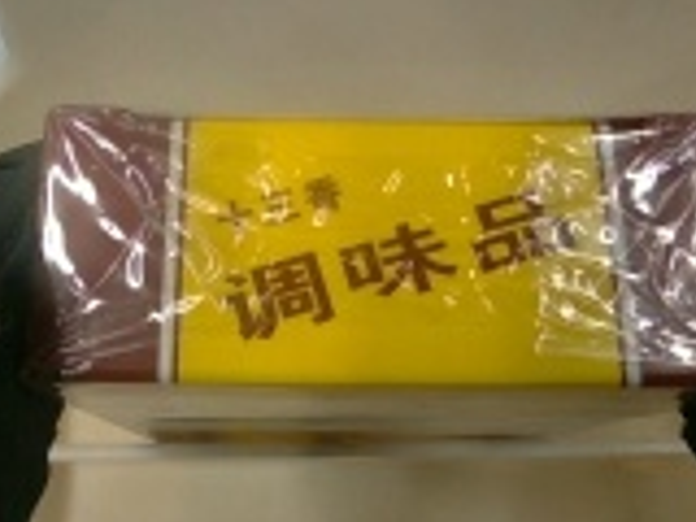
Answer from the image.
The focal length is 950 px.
Give me the range from the camera to the small box at column 384, row 254. Use a full sentence. -> The small box at column 384, row 254 is at a depth of 3.1 in.
Give me the range from the camera to point column 598, row 454. Use a full sentence. -> Point column 598, row 454 is at a depth of 7.7 in.
Give me the range from the camera to point column 506, row 45. Use a full sentence. -> Point column 506, row 45 is at a depth of 5.6 in.
Give me the range from the camera to point column 15, row 210. Use a full sentence. -> Point column 15, row 210 is at a depth of 3.1 in.
Give me the range from the camera to point column 580, row 67. Use a full sentence. -> Point column 580, row 67 is at a depth of 5.8 in.
Give me the range from the camera to point column 71, row 232. Use a full sentence. -> Point column 71, row 232 is at a depth of 2.6 in.
Give me the depth of point column 145, row 302. Use a full sentence. -> From the viewpoint of this photo, point column 145, row 302 is 2.5 in away.
